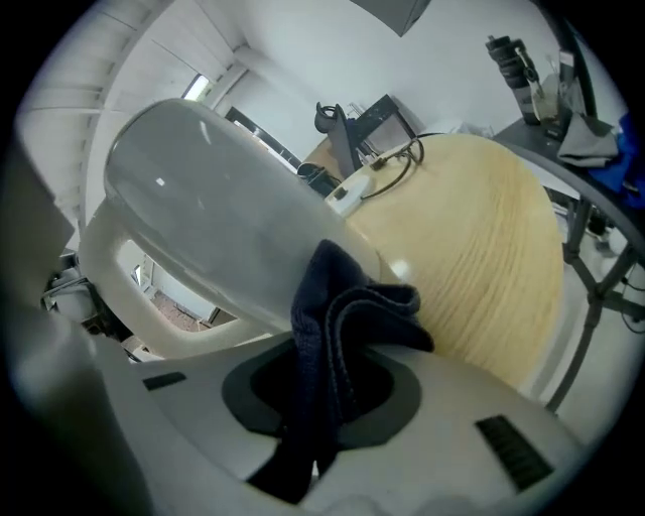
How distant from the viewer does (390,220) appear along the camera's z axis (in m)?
0.173

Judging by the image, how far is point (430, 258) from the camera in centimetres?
10.2

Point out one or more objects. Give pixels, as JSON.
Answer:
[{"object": "dark cloth", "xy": [339, 332]}]

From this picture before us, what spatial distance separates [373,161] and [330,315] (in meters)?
0.361

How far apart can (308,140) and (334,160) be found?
512 millimetres

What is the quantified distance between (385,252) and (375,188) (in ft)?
0.539

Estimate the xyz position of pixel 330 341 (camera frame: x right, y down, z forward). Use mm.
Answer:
(3, 46, 74)

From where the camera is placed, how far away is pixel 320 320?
8.1 centimetres

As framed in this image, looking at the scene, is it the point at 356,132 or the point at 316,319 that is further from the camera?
the point at 356,132

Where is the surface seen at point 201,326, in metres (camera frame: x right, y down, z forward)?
(-3.357, 1.955, 3.190)

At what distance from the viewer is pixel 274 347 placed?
0.232 ft

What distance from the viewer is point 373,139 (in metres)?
1.403

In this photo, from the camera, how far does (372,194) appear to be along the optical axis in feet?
0.792

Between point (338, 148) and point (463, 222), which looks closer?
point (463, 222)

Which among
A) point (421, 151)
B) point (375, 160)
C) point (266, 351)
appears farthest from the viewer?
point (375, 160)

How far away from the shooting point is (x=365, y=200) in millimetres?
264

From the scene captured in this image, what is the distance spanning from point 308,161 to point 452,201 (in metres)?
2.350

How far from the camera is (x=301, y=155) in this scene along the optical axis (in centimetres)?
208.7
